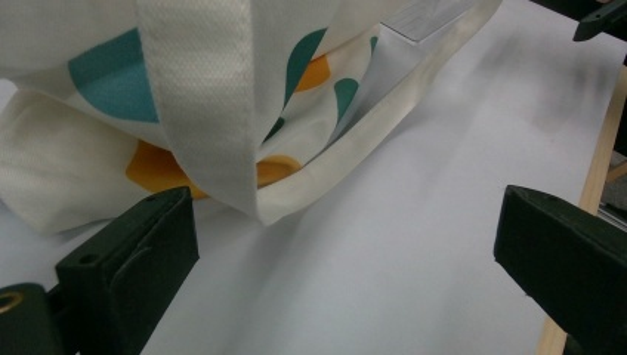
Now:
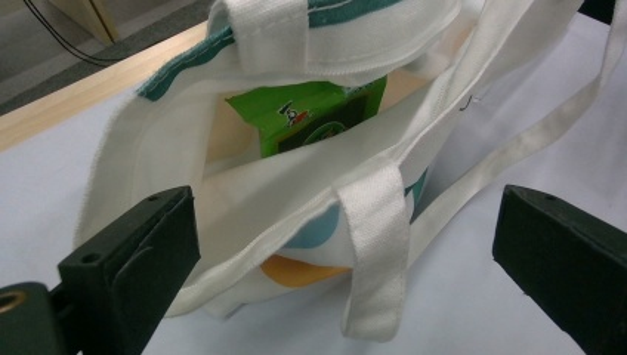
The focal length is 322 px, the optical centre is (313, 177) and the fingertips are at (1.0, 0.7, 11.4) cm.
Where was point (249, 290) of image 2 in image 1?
[96, 191]
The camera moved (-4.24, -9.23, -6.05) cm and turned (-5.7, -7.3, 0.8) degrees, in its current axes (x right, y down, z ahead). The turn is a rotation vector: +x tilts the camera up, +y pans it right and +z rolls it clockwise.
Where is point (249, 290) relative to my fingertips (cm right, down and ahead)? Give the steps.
Same point in image 1: (96, 191)
Lens distortion: small
With the camera's turn undone = (96, 191) rotated by (5.7, 7.3, -0.8) degrees = (151, 162)
Shift in y = 162 - 290 = -128 px
Pixels from centre = 162 - 177 = -15 px
Depth = (focal length · move down - pixels from centre · move ahead) / shift = (322 · (-9.23) - (-15) · (-6.05)) / (-128) = (-2972.06 - 90.75) / (-128) = -3062.81 / (-128) = 23.9 cm
Right of the camera = (x - centre x) · depth / focal length = (249 - 313) · 23.9 / 322 = -4.8 cm
Down from the camera = (y - centre y) · depth / focal length = (290 - 177) · 23.9 / 322 = 8.4 cm
From the fingertips = (right, down, depth) - fingertips = (-4.8, 8.4, 23.9) - (1.0, 0.7, 11.4) = (-5.8, 7.7, 12.5) cm
Between the fingers? no
